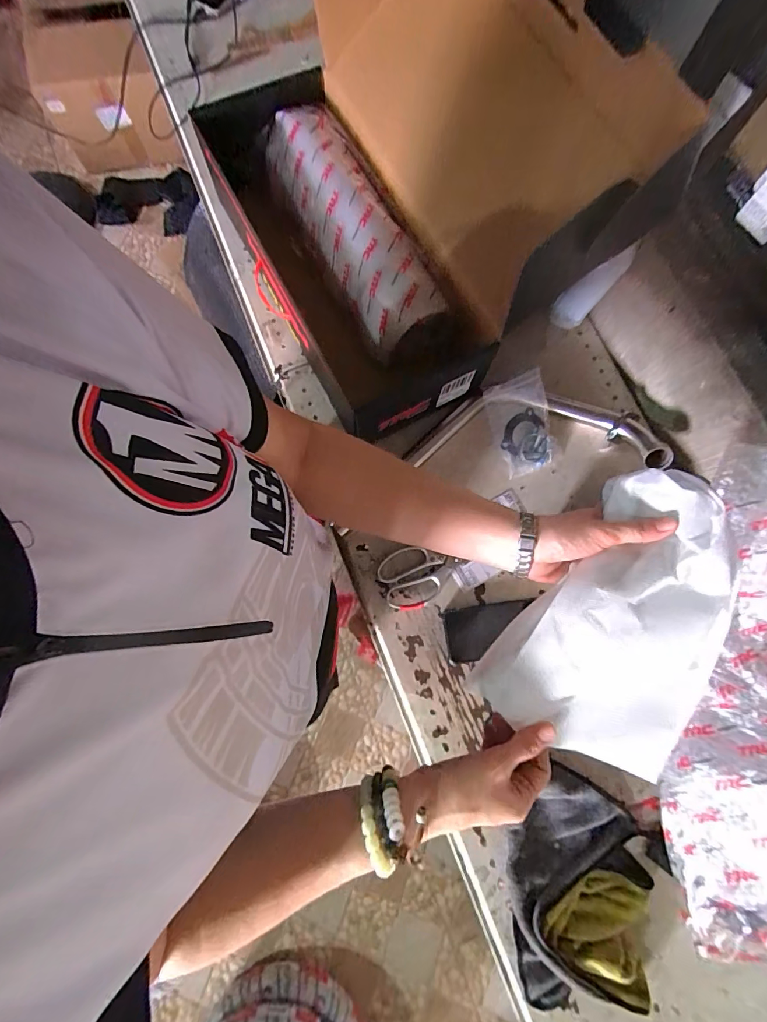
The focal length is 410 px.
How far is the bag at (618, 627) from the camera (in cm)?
35.0
